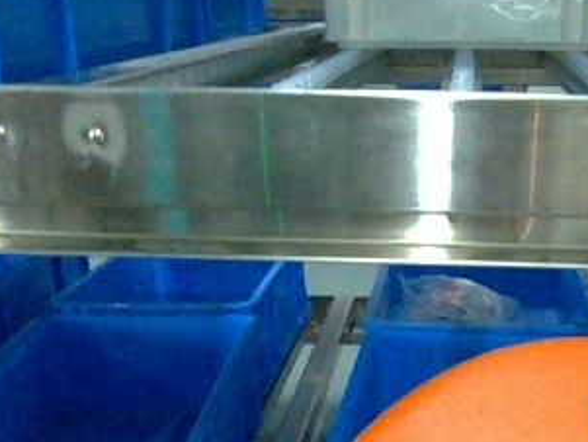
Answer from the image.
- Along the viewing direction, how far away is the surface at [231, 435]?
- 38.5 in
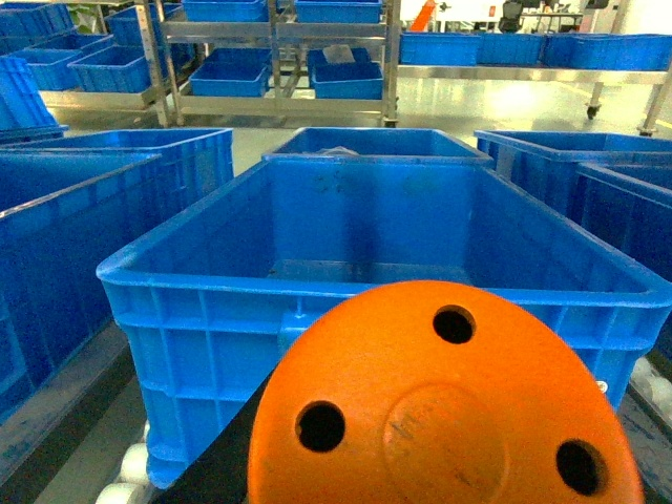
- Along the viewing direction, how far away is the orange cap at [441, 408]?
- 2.6 in
